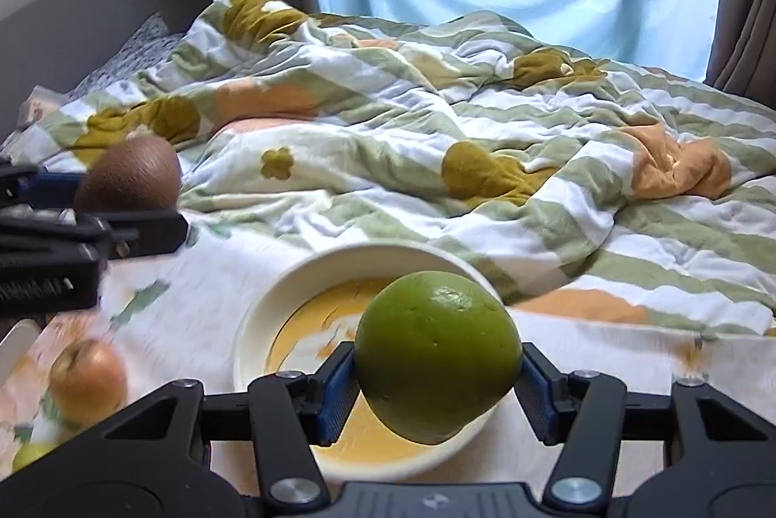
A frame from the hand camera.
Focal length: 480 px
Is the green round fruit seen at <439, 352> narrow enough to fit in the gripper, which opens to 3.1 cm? nope
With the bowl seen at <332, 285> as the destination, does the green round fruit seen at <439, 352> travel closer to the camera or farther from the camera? farther
